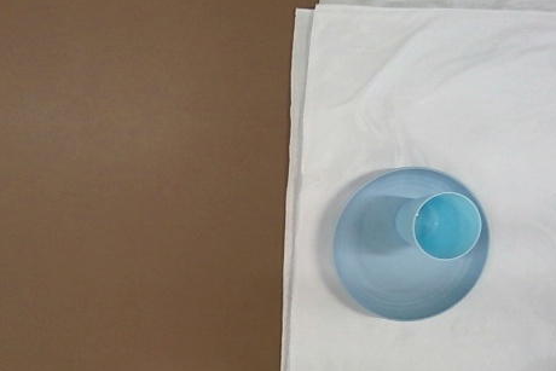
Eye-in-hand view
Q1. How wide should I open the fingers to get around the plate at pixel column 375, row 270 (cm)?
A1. 19

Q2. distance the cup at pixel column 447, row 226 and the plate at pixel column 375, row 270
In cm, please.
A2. 10

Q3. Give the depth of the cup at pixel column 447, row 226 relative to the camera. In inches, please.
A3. 22

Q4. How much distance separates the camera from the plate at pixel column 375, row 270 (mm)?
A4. 610

